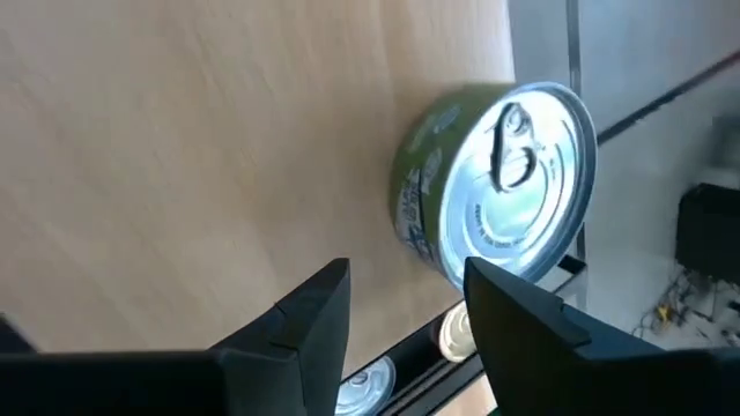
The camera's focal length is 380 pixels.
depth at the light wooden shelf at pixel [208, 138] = 12 centimetres
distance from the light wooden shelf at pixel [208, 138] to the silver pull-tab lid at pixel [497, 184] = 10 centimetres
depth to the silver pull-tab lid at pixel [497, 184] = 14 centimetres
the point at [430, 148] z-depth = 13 centimetres
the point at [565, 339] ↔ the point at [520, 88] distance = 9 centimetres
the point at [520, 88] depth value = 13 centimetres
